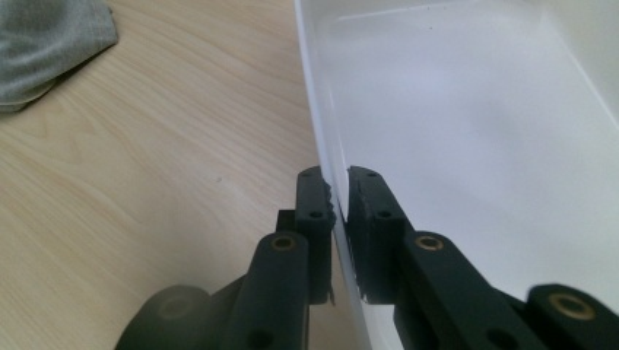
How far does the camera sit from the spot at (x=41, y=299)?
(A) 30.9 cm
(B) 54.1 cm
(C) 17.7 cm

C

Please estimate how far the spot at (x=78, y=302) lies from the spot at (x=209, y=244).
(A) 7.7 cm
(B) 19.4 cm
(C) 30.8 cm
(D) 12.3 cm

A

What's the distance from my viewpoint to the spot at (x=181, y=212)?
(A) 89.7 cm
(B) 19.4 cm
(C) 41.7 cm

B

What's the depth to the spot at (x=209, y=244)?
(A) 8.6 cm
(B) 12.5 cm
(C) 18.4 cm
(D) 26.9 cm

C

